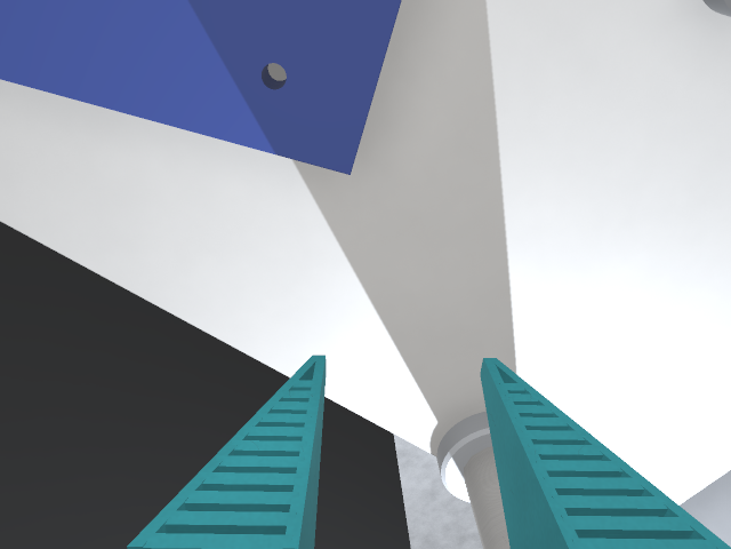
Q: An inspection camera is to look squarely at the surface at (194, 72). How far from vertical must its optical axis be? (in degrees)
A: 0 deg
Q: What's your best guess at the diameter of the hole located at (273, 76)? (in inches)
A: 0.5 in
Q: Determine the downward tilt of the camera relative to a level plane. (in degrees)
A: 62 deg
